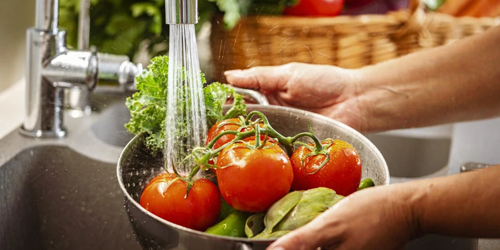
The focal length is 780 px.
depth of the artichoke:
650mm
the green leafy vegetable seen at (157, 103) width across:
113mm
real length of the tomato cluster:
191mm
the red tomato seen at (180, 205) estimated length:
70mm
